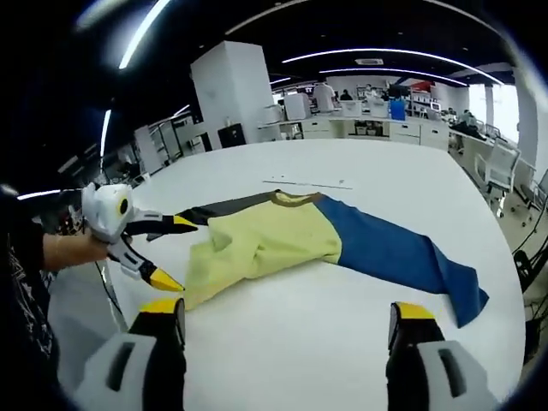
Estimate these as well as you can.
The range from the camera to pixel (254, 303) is 238 millimetres.
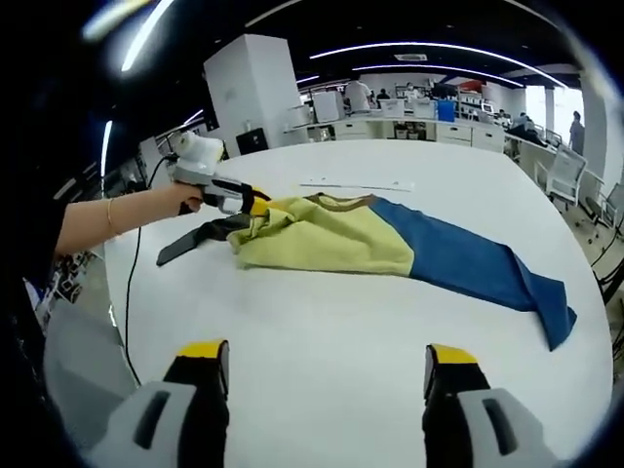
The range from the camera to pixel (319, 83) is 4746 millimetres.
